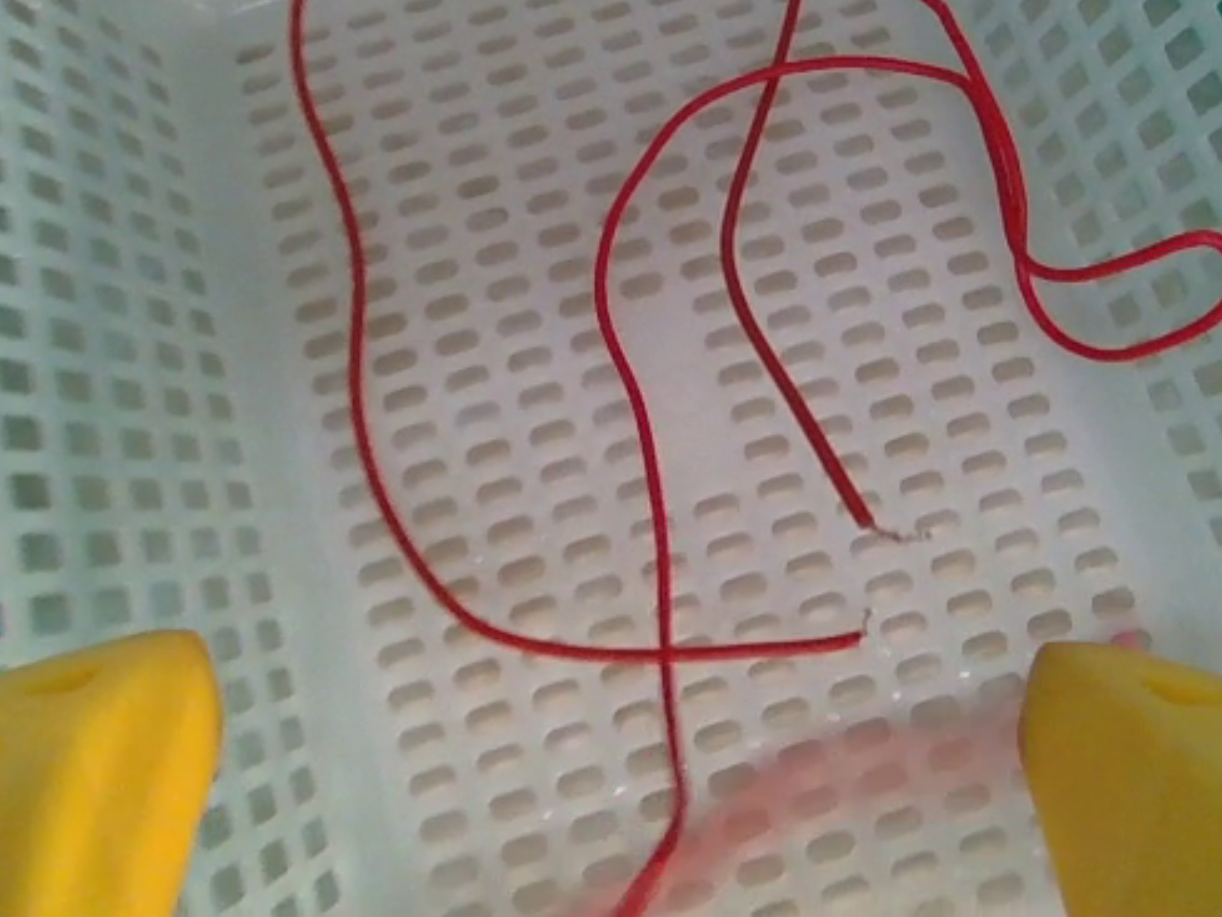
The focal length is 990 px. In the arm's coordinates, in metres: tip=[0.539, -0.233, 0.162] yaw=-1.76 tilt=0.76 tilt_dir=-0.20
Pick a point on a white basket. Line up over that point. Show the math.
White basket: at (28, 223)
Spot straight below the gripper: (611, 662)
Error right in the picture ≈ -0.112 m
Error up in the picture ≈ 0.079 m
Picture right, in the arm's axes = (cos(yaw), sin(yaw)) = (cos(-1.76), sin(-1.76)) = (-0.188, -0.982)
Picture up, in the arm's axes = (-sin(yaw), cos(yaw)) = (0.982, -0.188)
Move = error right × picture right + error up × picture up = -0.112 × (-0.188, -0.982) + 0.079 × (0.982, -0.188) = (0.099, 0.095) m
New position = tip + move = (0.539, -0.233) + (0.099, 0.095) = (0.638, -0.138) m
Distance to move = √(0.099² + 0.095²) = 0.137 m
Lined up already (within 0.02 m)? 0.137 ≥ 0.02, so no
